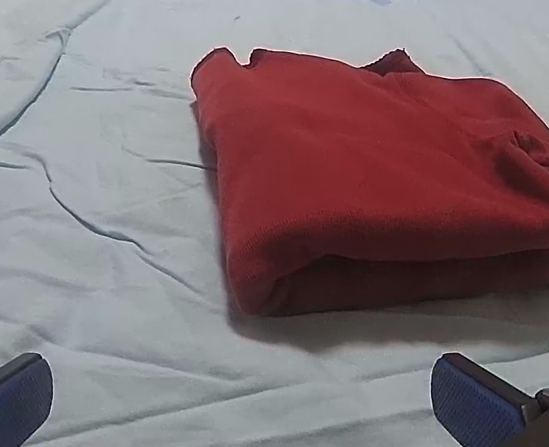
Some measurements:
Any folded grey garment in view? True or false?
false
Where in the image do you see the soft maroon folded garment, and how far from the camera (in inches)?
(381, 178), 11 inches
